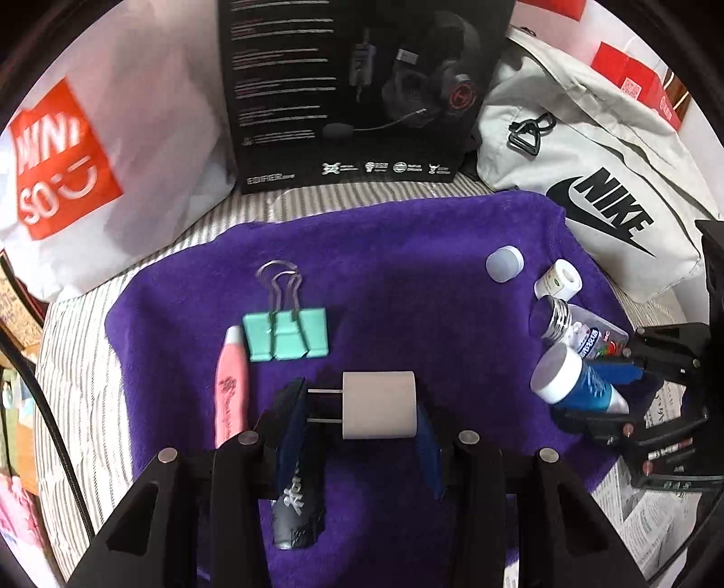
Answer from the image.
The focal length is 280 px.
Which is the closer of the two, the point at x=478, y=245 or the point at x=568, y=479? The point at x=568, y=479
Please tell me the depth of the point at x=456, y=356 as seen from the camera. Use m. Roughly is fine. About 0.15 meters
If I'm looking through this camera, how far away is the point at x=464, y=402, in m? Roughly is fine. About 0.14 meters
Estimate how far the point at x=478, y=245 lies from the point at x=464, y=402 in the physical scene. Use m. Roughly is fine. About 0.12 meters
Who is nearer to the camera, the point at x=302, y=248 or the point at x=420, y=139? The point at x=302, y=248
